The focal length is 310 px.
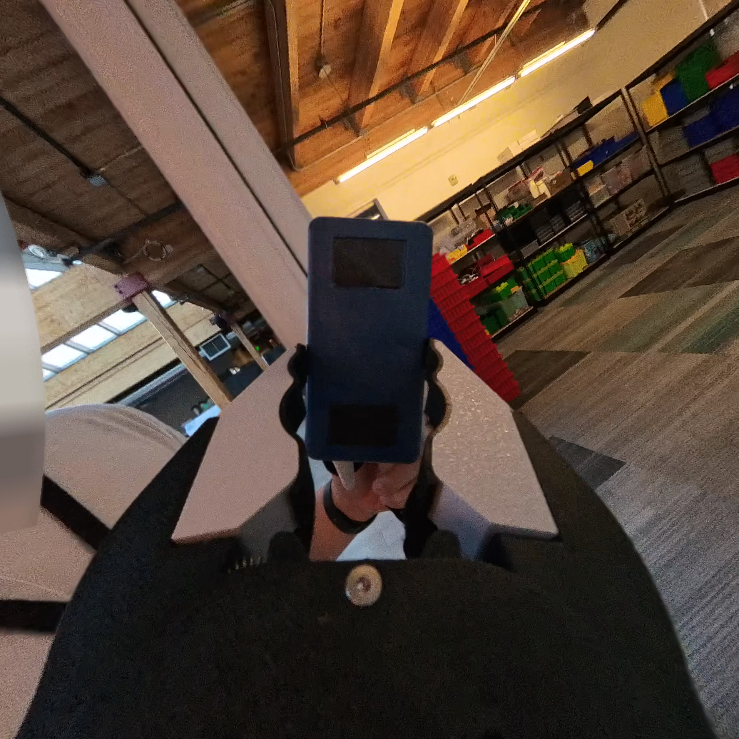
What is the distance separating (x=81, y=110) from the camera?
2104 mm

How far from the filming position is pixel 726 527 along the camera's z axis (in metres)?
1.06

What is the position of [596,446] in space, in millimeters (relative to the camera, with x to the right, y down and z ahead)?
(1210, 412, 1654)

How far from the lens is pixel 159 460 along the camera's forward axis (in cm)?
35.7

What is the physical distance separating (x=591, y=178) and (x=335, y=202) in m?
3.48

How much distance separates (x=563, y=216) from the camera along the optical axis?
4.09 meters

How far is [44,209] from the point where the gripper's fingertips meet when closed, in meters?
3.89

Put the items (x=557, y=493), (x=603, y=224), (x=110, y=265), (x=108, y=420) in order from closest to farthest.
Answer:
(x=557, y=493)
(x=108, y=420)
(x=110, y=265)
(x=603, y=224)

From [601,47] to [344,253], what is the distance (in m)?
7.35

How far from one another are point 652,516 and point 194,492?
1.71 metres

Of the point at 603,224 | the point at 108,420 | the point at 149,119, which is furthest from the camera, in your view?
the point at 603,224

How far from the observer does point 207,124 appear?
434mm

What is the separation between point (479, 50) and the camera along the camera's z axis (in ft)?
12.97

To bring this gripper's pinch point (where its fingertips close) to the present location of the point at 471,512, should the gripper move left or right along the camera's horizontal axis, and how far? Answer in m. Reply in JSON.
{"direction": "right", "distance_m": 0.023}

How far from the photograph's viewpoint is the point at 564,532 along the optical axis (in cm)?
6.1

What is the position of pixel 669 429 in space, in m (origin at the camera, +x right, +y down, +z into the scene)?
(1.443, 0.290, 1.493)

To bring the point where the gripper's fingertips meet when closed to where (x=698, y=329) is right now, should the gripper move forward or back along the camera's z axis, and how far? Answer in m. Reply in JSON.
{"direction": "forward", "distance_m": 1.834}

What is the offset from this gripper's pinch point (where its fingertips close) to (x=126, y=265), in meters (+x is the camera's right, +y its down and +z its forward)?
(-2.815, -1.196, 3.434)

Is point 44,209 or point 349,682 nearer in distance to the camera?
point 349,682

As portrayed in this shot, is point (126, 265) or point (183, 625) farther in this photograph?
point (126, 265)

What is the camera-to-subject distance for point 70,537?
255 mm

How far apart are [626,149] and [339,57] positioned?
4.05 meters

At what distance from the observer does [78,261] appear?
290.7 cm

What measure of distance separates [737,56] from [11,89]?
6432mm

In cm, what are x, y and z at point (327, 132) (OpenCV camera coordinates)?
(-53.5, -300.1, 393.4)

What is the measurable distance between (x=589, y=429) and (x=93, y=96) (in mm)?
3816

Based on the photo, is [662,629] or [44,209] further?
[44,209]
